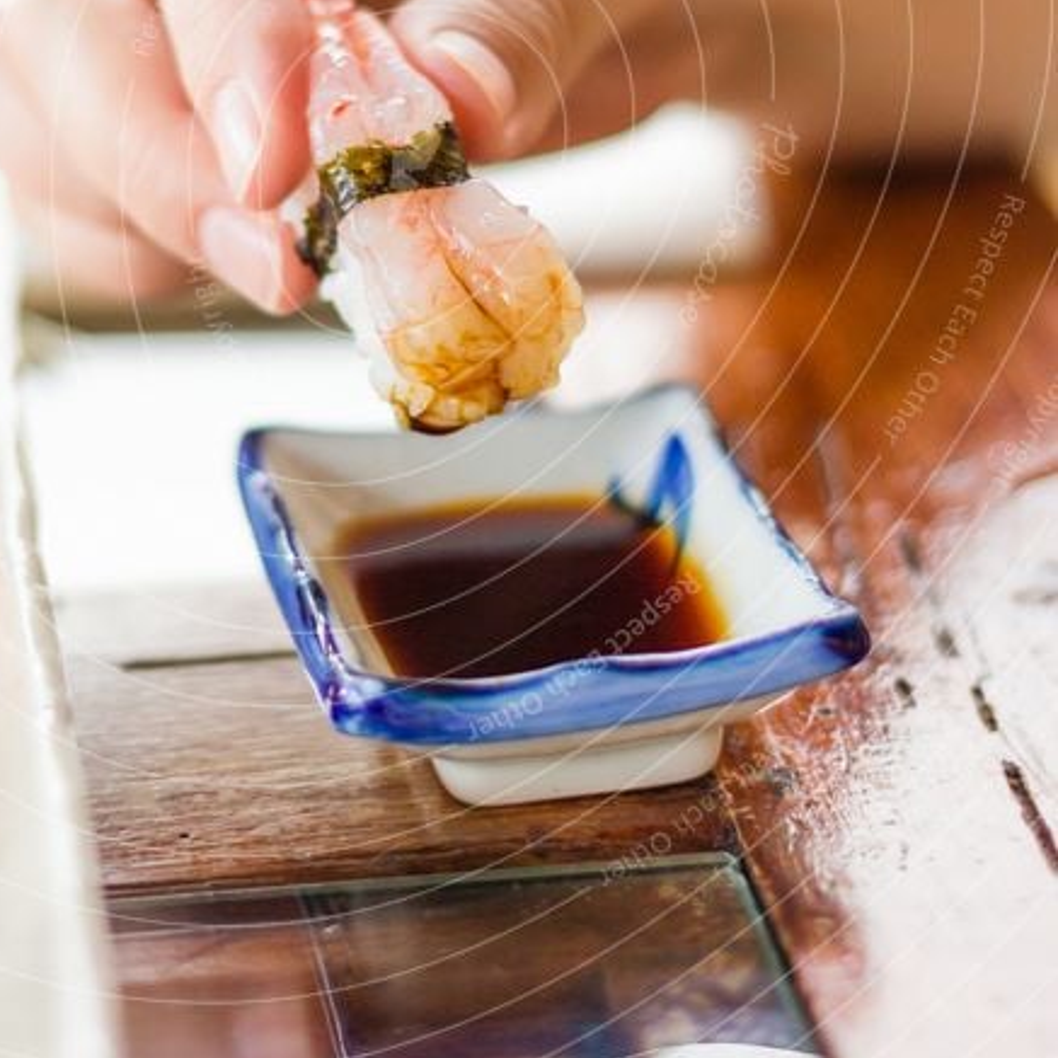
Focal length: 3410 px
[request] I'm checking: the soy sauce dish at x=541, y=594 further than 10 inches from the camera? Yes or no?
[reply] yes
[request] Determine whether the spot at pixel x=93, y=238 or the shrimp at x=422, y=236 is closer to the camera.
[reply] shrimp at x=422, y=236
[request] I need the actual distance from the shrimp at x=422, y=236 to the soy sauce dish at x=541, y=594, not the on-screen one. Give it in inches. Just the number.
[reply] 2.2
